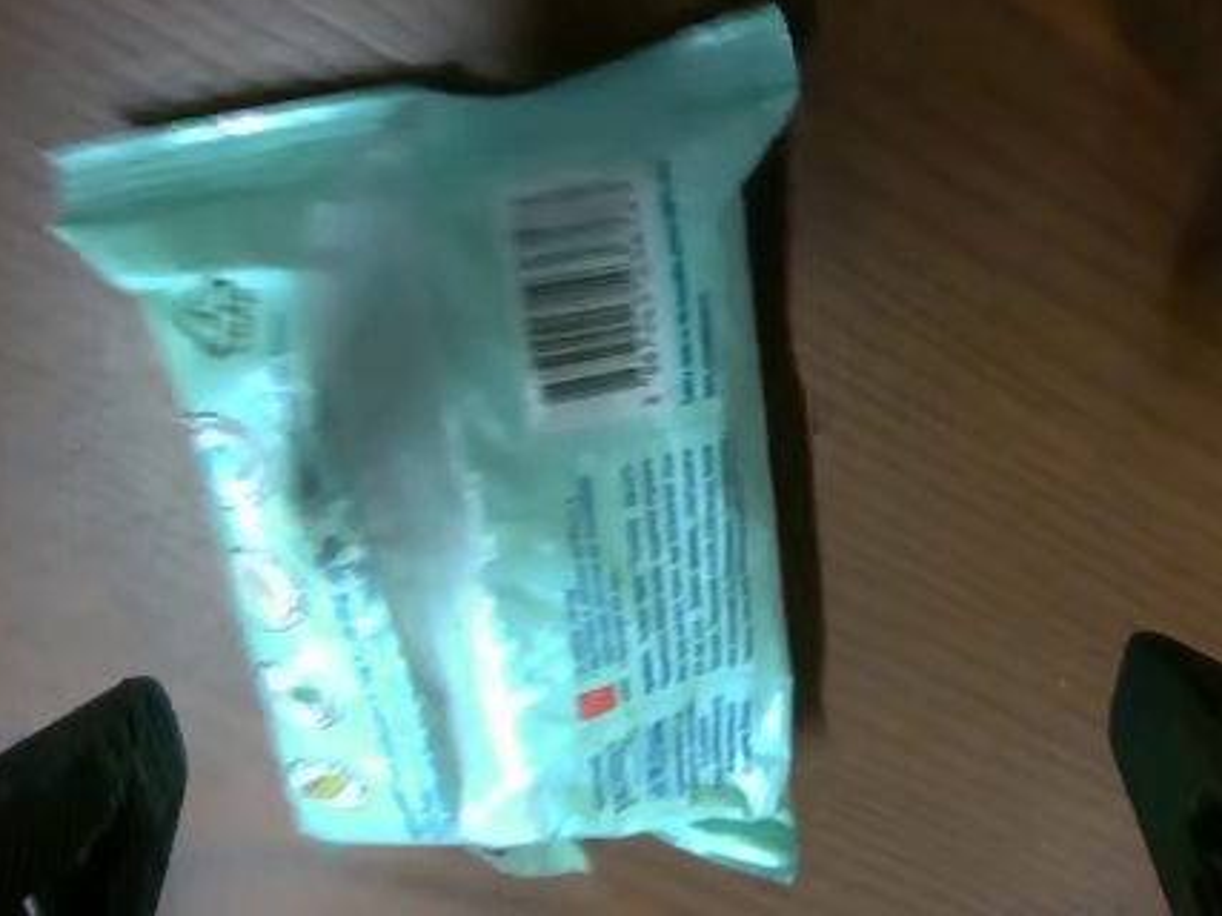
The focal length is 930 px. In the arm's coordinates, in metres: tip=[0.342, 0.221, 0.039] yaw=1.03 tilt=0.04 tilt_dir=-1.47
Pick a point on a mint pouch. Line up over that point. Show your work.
Mint pouch: pixel (436, 276)
Going straight down, the gripper lands at: (627, 583)
Offset right in the picture ≈ -0.021 m
Offset up in the picture ≈ 0.040 m
Picture right, in the arm's axes = (cos(yaw), sin(yaw)) = (cos(1.03), sin(1.03)) = (0.515, 0.857)
Picture up, in the arm's axes = (-sin(yaw), cos(yaw)) = (-0.857, 0.515)
Move = offset right × picture right + offset up × picture up = -0.021 × (0.515, 0.857) + 0.040 × (-0.857, 0.515) = (-0.045, 0.003) m
Goal = tip + move = (0.342, 0.221) + (-0.045, 0.003) = (0.297, 0.224) m
Distance to move = √((-0.045)² + 0.003²) = 0.045 m
Lined up before the move (within 0.02 m)? 0.045 ≥ 0.02, so no
